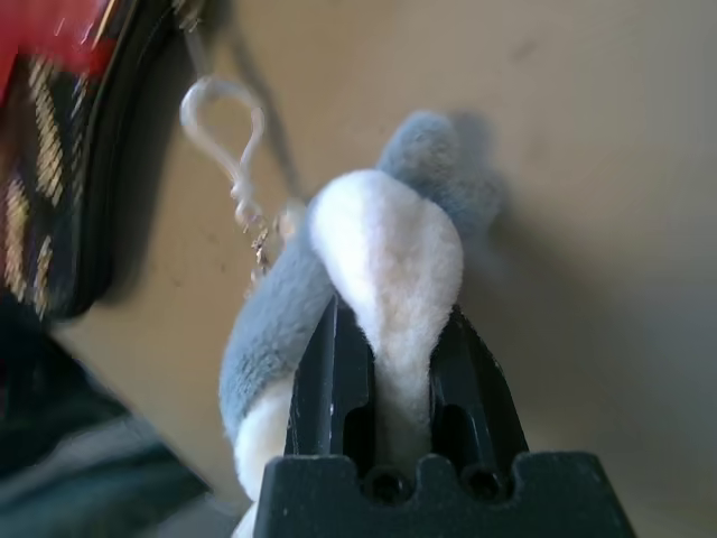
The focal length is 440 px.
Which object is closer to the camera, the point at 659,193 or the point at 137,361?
the point at 659,193

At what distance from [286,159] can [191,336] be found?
95mm

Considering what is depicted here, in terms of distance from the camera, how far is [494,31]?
12.1 cm

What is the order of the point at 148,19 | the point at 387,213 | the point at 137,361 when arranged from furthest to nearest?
the point at 137,361 → the point at 148,19 → the point at 387,213

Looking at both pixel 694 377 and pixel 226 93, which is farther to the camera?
pixel 226 93

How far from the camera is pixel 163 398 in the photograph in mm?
215

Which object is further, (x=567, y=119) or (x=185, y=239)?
(x=185, y=239)

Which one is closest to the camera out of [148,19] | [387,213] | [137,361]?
[387,213]

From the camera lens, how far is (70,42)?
0.514 feet

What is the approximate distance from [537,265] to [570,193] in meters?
0.022

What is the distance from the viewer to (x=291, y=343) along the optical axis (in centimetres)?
10.4

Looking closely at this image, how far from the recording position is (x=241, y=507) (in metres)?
0.207

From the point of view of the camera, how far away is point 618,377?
4.92 inches

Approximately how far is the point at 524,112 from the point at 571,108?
0.012m

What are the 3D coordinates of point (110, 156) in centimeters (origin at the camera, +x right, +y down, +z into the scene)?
(-9.4, -4.4, 17.0)

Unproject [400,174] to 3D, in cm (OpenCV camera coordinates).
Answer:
(1.3, -2.5, 11.5)

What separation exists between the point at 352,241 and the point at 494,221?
0.054 m

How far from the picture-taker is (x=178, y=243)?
19.0 centimetres

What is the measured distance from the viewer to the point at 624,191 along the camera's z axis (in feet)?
0.378

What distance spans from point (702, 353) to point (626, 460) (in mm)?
38

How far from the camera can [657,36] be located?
0.348 feet

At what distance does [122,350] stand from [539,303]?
198 millimetres

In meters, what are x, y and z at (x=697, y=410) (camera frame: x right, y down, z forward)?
(0.093, 0.038, 0.118)
